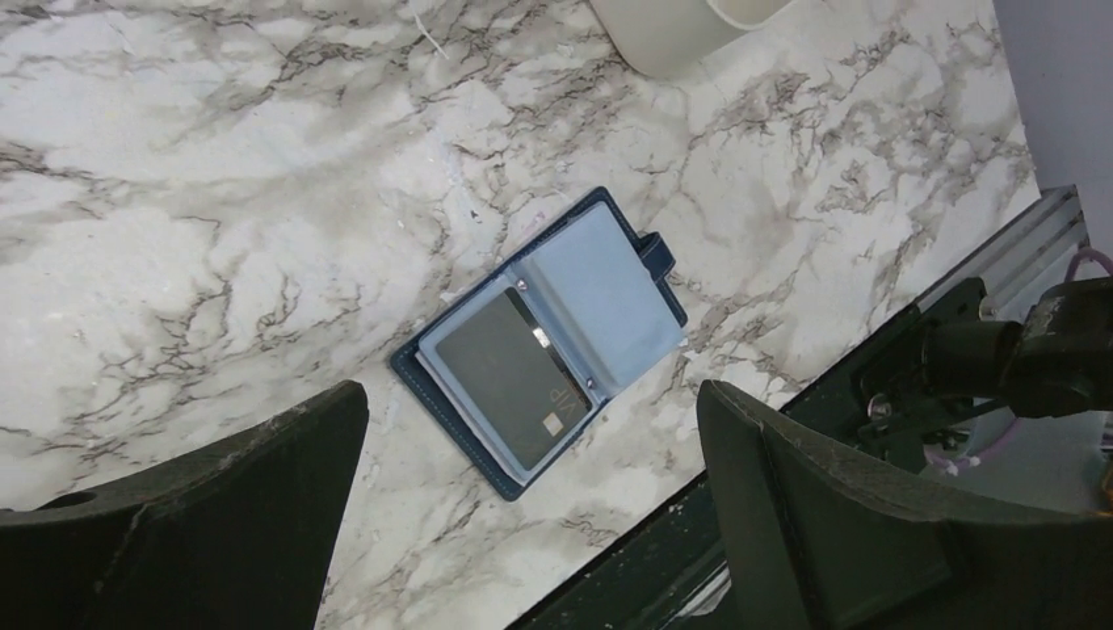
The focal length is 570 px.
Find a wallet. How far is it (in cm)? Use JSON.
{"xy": [542, 341], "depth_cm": 30.8}
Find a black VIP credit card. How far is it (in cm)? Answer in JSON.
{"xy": [504, 361], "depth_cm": 29.7}
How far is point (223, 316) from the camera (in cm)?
24.8
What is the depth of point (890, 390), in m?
0.455
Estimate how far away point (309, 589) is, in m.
0.113
